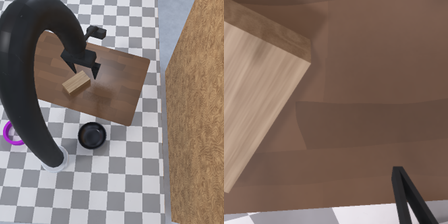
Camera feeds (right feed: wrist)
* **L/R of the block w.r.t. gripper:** left
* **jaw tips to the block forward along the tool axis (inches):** 2
